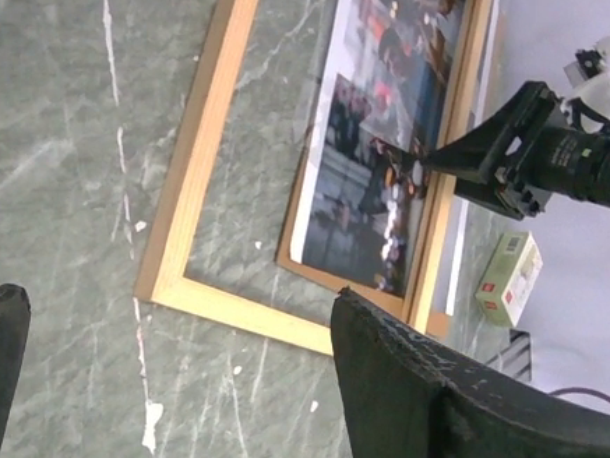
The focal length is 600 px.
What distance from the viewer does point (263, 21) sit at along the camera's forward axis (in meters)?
0.455

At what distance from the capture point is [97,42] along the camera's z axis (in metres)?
0.341

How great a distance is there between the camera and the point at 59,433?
13.12 inches

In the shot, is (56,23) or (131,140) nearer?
(56,23)

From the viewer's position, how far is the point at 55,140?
1.057 feet

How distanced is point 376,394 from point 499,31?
2.503 ft

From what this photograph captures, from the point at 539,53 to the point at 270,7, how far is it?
50.4 centimetres

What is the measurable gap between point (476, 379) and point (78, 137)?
297 mm

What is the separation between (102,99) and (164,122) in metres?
0.048

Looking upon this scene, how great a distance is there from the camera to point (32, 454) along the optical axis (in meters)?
0.321

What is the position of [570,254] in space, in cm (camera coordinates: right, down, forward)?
(34.3, 3.4, 86.3)

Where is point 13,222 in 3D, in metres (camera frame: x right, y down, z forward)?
(-0.158, -0.003, 0.305)

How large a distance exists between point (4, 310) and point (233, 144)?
0.325 metres

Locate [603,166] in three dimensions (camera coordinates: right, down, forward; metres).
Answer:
(0.234, -0.050, 0.526)

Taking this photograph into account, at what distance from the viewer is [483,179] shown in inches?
22.66

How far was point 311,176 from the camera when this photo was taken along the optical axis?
501 mm

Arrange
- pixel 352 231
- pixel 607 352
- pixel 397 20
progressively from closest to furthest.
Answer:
pixel 352 231 < pixel 397 20 < pixel 607 352

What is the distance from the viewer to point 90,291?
1.134ft

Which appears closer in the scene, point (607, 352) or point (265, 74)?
point (265, 74)

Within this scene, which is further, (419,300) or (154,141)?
(419,300)

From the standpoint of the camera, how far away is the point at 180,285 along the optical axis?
37.7 centimetres

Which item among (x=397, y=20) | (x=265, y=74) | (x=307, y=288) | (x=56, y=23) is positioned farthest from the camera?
(x=397, y=20)

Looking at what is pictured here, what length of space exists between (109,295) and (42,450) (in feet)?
0.318
